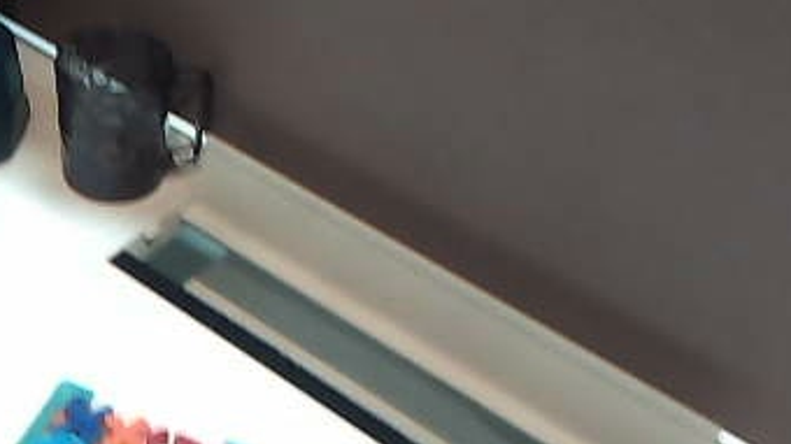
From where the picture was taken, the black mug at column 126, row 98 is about 27 inches away.
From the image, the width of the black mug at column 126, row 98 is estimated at 4 inches.
